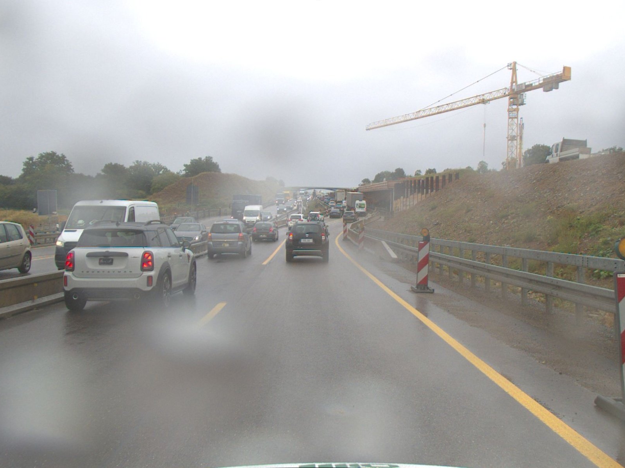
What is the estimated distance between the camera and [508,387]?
6009mm

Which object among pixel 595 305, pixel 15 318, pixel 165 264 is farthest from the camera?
pixel 165 264

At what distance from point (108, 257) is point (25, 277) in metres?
1.34

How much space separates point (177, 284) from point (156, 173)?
279 cm

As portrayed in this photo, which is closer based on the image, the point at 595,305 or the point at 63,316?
the point at 595,305

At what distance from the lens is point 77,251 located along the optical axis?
10603mm

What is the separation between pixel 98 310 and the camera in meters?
10.4

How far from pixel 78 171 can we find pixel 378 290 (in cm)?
775

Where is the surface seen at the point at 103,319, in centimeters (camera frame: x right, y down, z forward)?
(-348, 135, 1051)

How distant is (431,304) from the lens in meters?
15.4

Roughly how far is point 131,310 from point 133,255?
0.86 m

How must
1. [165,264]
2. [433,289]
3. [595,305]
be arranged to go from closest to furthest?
[595,305]
[165,264]
[433,289]

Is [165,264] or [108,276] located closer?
[108,276]

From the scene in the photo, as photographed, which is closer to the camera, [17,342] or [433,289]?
[17,342]

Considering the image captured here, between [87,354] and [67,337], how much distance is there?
0.42 m

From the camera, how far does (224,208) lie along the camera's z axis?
27.5 m

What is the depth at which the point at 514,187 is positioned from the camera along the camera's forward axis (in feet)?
129

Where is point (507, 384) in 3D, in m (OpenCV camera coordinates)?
(1.94, 1.43, 6.29)

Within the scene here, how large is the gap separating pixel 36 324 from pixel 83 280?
985 millimetres

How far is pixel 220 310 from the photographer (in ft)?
38.3

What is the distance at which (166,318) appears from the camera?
34.8 feet

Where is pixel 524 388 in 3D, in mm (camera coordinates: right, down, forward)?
(1979, 1378, 5882)

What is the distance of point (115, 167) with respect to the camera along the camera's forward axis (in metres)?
10.5
